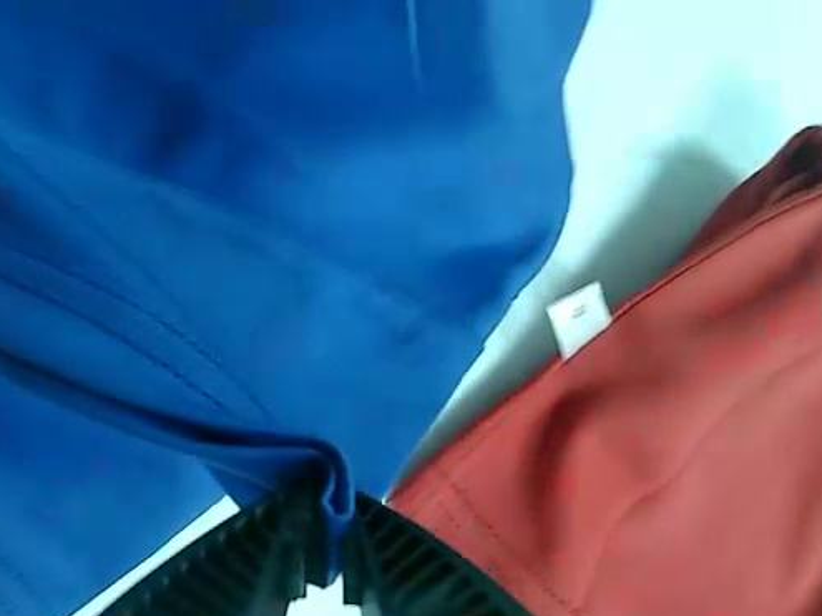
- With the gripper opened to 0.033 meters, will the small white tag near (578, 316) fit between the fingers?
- Yes
